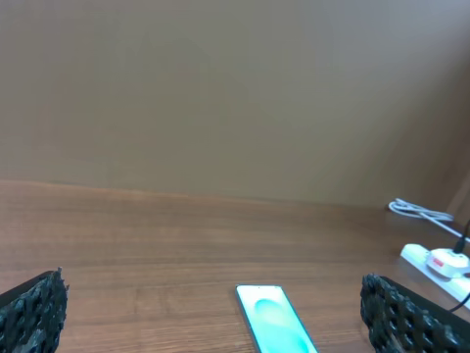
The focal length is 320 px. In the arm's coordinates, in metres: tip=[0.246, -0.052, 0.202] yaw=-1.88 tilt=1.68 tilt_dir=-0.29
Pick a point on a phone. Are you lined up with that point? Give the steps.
Phone: pixel (276, 327)
Where the gripper would land if lowered straight down: below the picture
Gap right in the picture ~ 0.116 m
Gap up in the picture ~ 0.212 m
Picture right, in the arm's axes = (cos(yaw), sin(yaw)) = (cos(-1.88), sin(-1.88)) = (-0.304, -0.953)
Picture up, in the arm's axes = (-sin(yaw), cos(yaw)) = (0.953, -0.304)
Move = gap right * picture right + gap up * picture up = 0.116 * (-0.304, -0.953) + 0.212 * (0.953, -0.304) = (0.167, -0.175) m
Target = tip + move = (0.246, -0.052) + (0.167, -0.175) = (0.413, -0.227) m
Distance to move = sqrt(0.167**2 + (-0.175)**2) = 0.242 m
Lined up (within 0.02 m)? 0.242 >= 0.02, so no
